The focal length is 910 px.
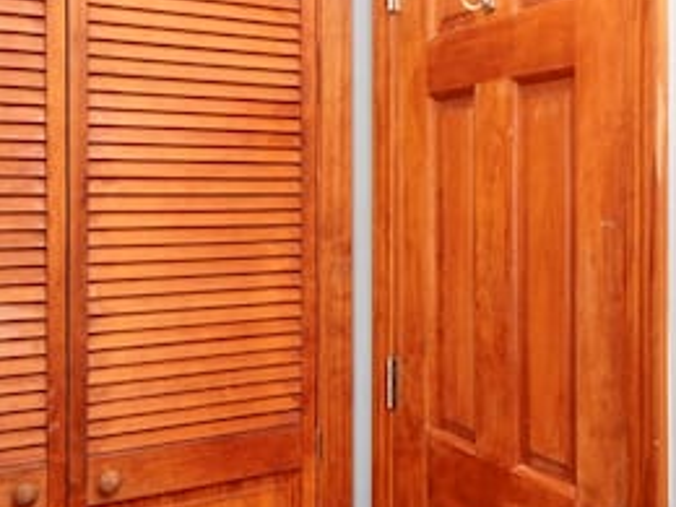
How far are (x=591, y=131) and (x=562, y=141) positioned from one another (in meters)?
0.08

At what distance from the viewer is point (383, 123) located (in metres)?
1.66

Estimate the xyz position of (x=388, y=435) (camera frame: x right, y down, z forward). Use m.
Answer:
(0.10, 0.34, 1.67)

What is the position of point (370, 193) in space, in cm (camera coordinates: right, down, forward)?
(6, -11, 170)

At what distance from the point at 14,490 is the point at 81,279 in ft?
1.12

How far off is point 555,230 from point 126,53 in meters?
0.76

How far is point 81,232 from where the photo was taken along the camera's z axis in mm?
1500

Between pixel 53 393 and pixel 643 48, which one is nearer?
pixel 643 48

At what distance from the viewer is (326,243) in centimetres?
168

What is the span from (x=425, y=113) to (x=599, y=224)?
0.49 metres

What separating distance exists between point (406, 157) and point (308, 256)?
26cm

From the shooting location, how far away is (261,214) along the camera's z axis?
1638mm

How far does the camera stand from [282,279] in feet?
5.43

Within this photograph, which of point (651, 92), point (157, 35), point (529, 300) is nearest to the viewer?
point (651, 92)

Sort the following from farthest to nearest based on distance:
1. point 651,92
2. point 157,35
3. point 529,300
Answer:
1. point 157,35
2. point 529,300
3. point 651,92

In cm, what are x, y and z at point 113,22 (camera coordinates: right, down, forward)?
(-36, -37, 152)

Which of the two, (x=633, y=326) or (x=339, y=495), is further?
(x=339, y=495)

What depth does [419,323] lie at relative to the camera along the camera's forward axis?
5.17ft

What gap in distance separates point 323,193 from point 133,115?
36 cm

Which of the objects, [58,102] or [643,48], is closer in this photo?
[643,48]

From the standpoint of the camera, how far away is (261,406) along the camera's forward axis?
1.65 metres

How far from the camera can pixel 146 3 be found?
5.08ft

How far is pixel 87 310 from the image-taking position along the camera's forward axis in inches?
59.3
